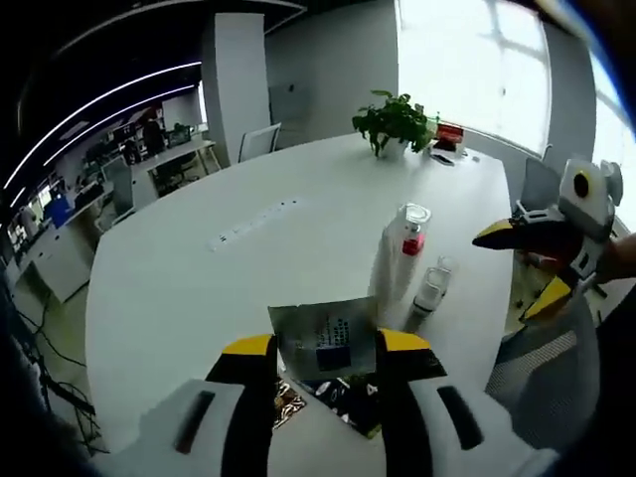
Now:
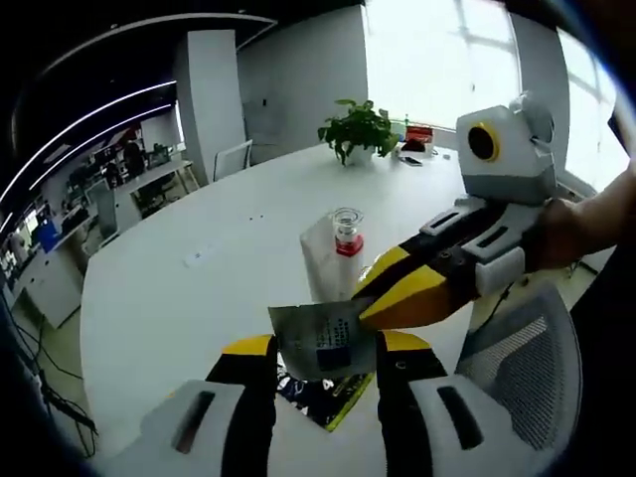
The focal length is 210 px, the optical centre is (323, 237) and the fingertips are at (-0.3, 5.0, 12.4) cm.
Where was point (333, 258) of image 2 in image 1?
[398, 257]
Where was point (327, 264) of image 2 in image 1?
[394, 262]
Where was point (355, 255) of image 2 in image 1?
[417, 254]
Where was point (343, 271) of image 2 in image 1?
[401, 271]
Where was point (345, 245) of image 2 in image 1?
[408, 243]
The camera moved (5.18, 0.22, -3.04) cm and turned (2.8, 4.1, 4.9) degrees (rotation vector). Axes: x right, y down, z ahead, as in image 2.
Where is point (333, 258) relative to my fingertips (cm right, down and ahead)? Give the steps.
Match in image 1: (398, 257)
Lens distortion: small
Without the rotation = (398, 257) rotated by (-2.8, -4.1, -4.9) degrees = (384, 261)
Disparity in x = 384 - 333 = 51 px
Pixels from centre = 384 - 323 = 61 px
Depth = (focal length * move right - pixels from centre * move ahead) / disparity = (210 * 5.18 - 61 * (-3.04)) / 51 = (1087.8 - (-185.44)) / 51 = 1273.24 / 51 = 25.0 cm
Right of the camera = (x - centre x) * depth / focal length = (333 - 323) * 25.0 / 210 = 1.2 cm
Down from the camera = (y - centre y) * depth / focal length = (258 - 237) * 25.0 / 210 = 2.5 cm
Offset = (right, down, depth) - fingertips = (1.2, 2.5, 25.0) - (-0.3, 5.0, 12.4) = (1.5, -2.5, 12.6) cm
If I closed now, would that point be between the fingertips? no
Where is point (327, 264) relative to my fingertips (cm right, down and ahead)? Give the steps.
Match in image 1: (394, 262)
Lens distortion: small
Without the rotation = (394, 262) rotated by (-2.8, -4.1, -4.9) degrees = (380, 266)
Disparity in x = 380 - 327 = 53 px
Pixels from centre = 380 - 323 = 57 px
Depth = (focal length * move right - pixels from centre * move ahead) / disparity = (210 * 5.18 - 57 * (-3.04)) / 53 = (1087.8 - (-173.28)) / 53 = 1261.08 / 53 = 23.8 cm
Right of the camera = (x - centre x) * depth / focal length = (327 - 323) * 23.8 / 210 = 0.5 cm
Down from the camera = (y - centre y) * depth / focal length = (264 - 237) * 23.8 / 210 = 3.1 cm
Offset = (right, down, depth) - fingertips = (0.5, 3.1, 23.8) - (-0.3, 5.0, 12.4) = (0.8, -1.9, 11.4) cm
If I closed now, would that point be between the fingertips? no
